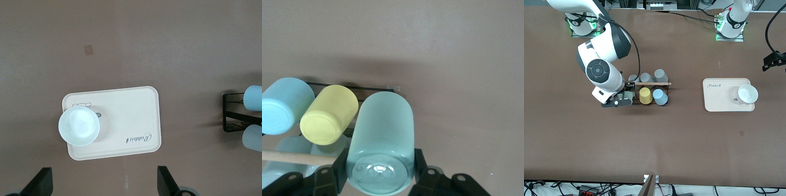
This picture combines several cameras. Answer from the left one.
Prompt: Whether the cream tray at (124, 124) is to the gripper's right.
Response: Yes

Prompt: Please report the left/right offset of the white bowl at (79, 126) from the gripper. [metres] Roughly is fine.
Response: 0.11 m left

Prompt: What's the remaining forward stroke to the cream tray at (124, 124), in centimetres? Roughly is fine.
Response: 42 cm

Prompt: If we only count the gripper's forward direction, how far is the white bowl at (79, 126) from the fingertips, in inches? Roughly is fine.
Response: 15 in

